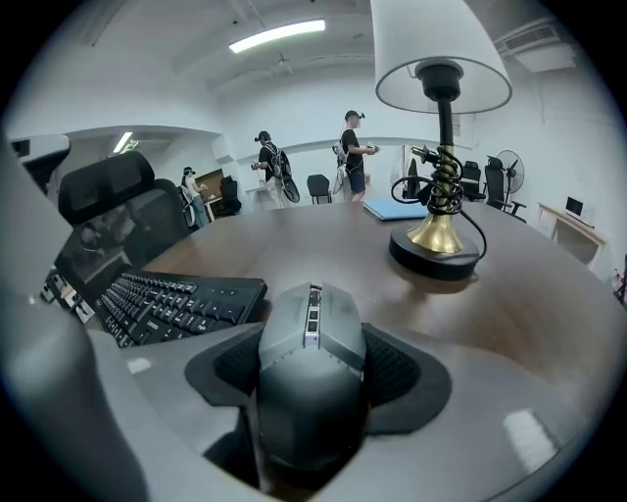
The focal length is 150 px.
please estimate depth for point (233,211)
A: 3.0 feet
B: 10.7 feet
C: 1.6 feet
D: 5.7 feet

B

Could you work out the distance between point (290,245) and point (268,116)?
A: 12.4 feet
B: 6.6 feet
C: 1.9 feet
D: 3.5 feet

A

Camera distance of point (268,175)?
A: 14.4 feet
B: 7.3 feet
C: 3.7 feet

B

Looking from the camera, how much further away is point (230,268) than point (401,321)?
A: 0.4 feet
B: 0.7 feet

A

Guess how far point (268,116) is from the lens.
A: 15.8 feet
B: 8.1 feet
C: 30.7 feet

B

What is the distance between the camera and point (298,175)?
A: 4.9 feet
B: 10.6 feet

B

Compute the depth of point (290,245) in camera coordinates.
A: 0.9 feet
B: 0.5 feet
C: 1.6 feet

A

